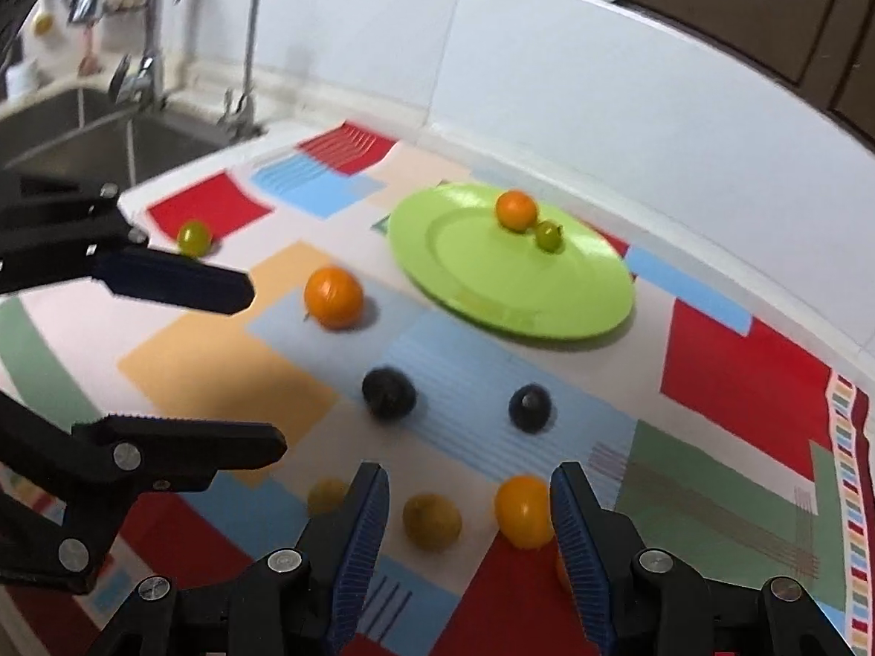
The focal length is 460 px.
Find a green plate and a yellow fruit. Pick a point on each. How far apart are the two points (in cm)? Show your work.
Green plate: pixel (514, 300), depth ≈ 34.8 cm
Yellow fruit: pixel (433, 519), depth ≈ 19.2 cm
Gap across the image ≈ 12.3 cm
Depth gap = 34.8 - 19.2 = 15.6 cm
Distance = sqrt(gap across the image^2 + depth gap^2) = sqrt(12.3^2 + 15.6^2) = 19.9 cm
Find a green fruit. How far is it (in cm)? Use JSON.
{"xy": [548, 236], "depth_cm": 40.3}
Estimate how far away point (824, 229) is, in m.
0.352
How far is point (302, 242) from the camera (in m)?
0.344
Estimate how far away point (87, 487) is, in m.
0.071
